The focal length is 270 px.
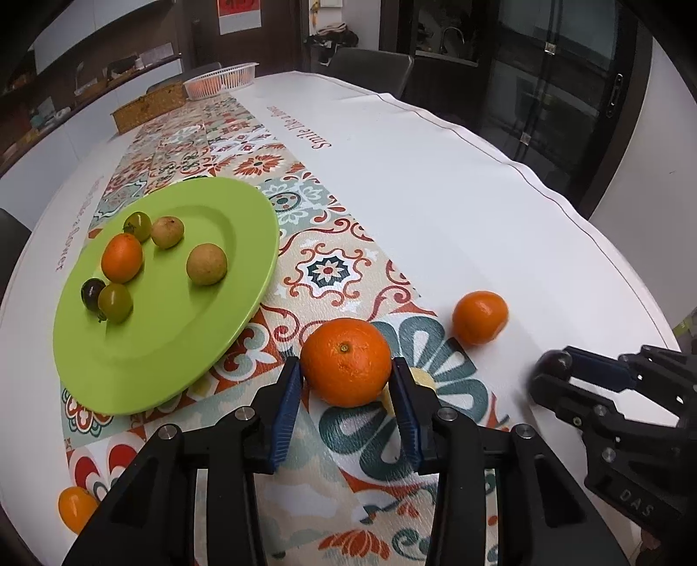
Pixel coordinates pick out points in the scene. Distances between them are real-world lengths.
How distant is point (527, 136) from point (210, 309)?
1.38 meters

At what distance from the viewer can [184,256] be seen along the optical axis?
0.18 m

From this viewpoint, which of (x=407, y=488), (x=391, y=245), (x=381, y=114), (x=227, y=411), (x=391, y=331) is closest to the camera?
(x=407, y=488)

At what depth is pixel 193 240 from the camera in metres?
0.19

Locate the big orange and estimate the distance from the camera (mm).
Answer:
[346, 361], 101 mm

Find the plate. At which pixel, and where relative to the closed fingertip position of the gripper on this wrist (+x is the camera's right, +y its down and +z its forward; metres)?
[170,370], offset (-0.092, 0.005, -0.015)

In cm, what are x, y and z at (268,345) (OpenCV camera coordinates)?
(-4.3, 2.7, 14.5)

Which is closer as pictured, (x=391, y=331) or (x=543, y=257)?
(x=391, y=331)

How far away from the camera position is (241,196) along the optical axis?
0.20m

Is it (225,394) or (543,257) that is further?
(543,257)

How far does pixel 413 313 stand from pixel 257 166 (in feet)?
0.76

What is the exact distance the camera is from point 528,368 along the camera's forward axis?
135 mm

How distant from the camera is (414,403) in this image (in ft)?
0.28

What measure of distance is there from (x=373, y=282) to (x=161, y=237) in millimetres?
164

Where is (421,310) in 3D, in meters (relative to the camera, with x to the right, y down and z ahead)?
(0.046, 0.009, 0.159)

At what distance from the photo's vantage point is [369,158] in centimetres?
27.1

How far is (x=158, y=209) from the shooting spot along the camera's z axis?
0.20 m

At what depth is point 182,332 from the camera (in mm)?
139

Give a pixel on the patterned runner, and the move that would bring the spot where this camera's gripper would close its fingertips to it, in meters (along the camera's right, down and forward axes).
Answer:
(244, 147), offset (-0.134, -0.232, 0.168)

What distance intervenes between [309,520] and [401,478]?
49mm
